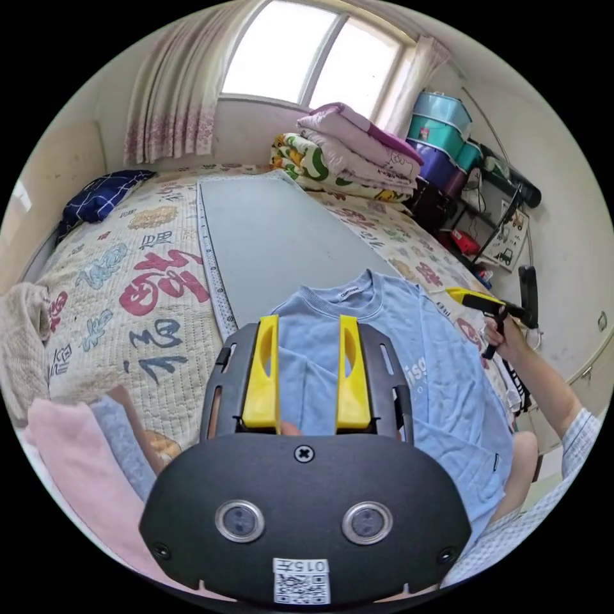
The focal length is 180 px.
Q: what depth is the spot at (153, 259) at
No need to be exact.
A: 0.34 m
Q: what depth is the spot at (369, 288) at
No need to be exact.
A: 0.45 m
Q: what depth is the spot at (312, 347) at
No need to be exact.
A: 0.31 m
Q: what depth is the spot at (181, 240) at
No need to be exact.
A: 0.41 m
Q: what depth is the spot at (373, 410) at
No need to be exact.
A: 0.06 m
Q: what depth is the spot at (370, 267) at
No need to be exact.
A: 0.52 m
